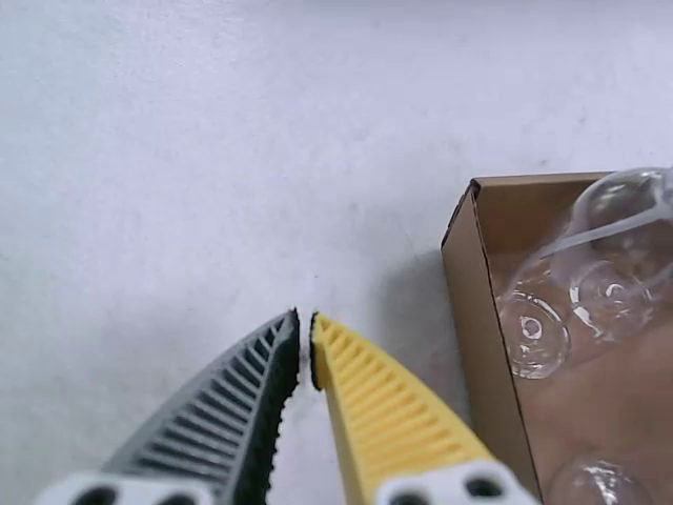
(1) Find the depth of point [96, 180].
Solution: It's 0.225 metres away.
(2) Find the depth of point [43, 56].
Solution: It's 0.265 metres away.
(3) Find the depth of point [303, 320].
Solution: It's 0.197 metres away.
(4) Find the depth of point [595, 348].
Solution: It's 0.195 metres away.
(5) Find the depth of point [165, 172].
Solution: It's 0.229 metres away.
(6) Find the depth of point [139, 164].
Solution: It's 0.231 metres away.
